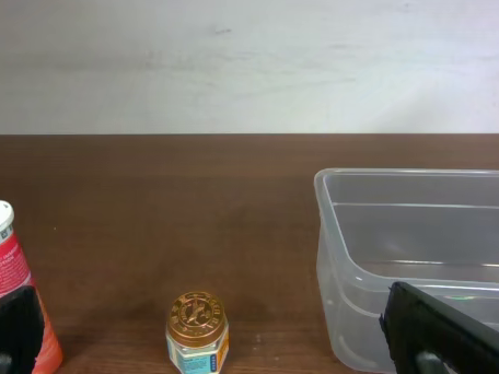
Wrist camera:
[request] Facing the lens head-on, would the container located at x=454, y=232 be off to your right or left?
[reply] left
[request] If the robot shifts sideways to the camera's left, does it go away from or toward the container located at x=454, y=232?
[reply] away from
